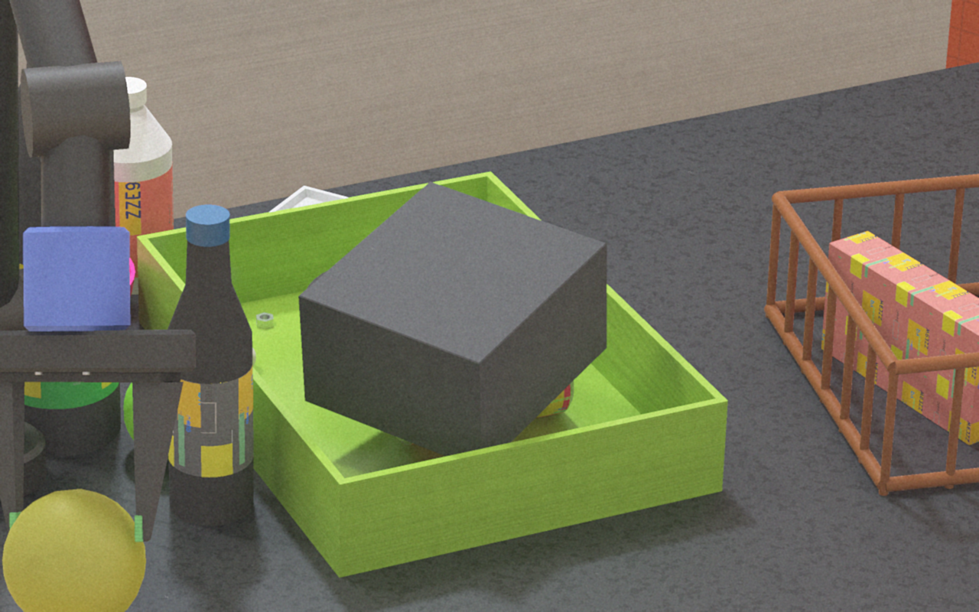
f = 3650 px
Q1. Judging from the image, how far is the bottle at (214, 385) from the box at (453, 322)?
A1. ~0.17 m.

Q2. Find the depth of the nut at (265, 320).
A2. ~2.83 m.

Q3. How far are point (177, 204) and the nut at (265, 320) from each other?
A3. ~0.50 m.

